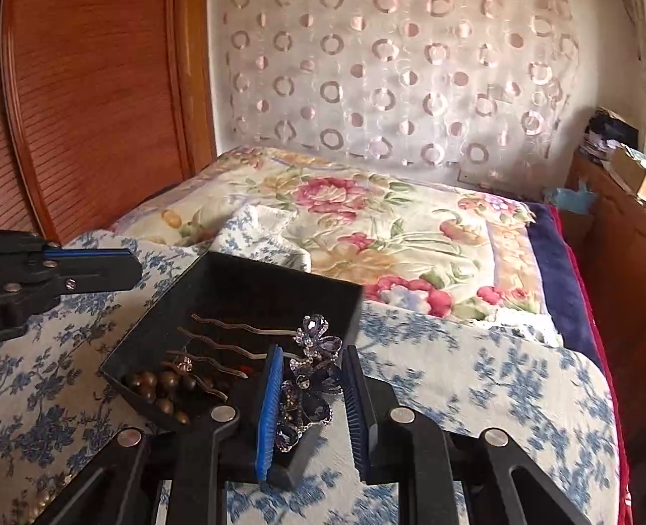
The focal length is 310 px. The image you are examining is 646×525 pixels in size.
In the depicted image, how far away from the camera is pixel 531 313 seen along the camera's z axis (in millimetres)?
623

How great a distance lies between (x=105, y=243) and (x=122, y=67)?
2.820 ft

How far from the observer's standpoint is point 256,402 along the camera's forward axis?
0.083 meters

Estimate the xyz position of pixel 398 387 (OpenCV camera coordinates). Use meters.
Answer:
(0.053, 0.087, 0.202)

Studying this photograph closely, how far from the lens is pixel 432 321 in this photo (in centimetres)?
24.8

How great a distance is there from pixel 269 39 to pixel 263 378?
2.156 meters

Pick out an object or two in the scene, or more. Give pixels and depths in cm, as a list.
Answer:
- wooden headboard [86,90]: 64.6 cm
- black open box [233,291]: 23.5 cm
- purple jewelled hair comb [308,383]: 11.6 cm

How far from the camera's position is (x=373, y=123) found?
1795 millimetres

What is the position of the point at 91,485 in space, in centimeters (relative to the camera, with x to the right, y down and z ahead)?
(-5.2, 5.0, 4.1)

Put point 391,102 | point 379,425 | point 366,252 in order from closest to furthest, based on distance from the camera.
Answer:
point 379,425 < point 366,252 < point 391,102

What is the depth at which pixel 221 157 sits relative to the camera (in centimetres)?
130.2

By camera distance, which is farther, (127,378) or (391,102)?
(391,102)

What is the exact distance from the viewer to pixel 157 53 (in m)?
0.862

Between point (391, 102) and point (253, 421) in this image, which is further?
point (391, 102)

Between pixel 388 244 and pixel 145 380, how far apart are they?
75.3cm

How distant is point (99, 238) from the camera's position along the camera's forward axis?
35.7 centimetres

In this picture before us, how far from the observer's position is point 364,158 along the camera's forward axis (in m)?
1.946

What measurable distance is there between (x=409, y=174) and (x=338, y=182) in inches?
37.08
